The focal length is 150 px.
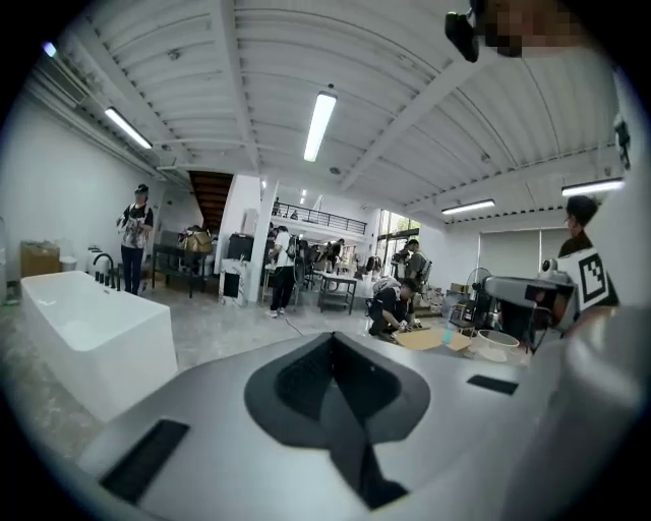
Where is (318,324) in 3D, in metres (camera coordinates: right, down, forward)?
(-0.167, 1.064, 2.392)

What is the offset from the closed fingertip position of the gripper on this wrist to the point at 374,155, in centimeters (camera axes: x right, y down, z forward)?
(65.2, -155.9, 181.7)

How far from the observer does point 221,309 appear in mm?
2062

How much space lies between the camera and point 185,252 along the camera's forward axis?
87.62 inches

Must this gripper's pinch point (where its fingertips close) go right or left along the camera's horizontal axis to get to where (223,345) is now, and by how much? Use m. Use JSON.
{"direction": "left", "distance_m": 1.129}

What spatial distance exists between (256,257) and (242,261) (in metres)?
0.338

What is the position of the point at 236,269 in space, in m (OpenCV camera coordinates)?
(-1.544, 0.168, 2.333)

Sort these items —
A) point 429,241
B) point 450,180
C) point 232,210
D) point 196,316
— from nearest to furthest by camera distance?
point 196,316, point 450,180, point 232,210, point 429,241

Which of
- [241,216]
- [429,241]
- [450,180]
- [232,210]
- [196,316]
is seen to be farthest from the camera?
[429,241]

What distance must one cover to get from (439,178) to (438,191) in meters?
0.531

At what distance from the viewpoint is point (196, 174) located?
8.717 ft

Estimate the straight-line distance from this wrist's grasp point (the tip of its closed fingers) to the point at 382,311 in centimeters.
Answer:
213.6

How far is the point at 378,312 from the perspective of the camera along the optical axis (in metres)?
2.106

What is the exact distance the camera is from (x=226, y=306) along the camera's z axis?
2219 millimetres

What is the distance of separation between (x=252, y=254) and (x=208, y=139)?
85.08 inches

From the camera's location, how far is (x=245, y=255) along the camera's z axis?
9.663 ft

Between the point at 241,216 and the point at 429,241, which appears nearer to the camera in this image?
the point at 241,216

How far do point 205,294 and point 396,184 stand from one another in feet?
14.407

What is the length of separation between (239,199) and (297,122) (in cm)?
228.9

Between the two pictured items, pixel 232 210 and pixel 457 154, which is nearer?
pixel 457 154

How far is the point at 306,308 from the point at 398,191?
326.8 centimetres

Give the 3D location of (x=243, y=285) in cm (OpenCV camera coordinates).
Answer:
(-144.0, 44.5, 237.5)

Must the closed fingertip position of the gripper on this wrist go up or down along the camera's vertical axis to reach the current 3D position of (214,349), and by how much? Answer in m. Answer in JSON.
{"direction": "down", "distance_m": 0.861}

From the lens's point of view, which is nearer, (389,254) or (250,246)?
(250,246)

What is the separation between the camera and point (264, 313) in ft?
7.775

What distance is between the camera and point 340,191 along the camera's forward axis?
330.1 cm

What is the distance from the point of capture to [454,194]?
247.3 cm
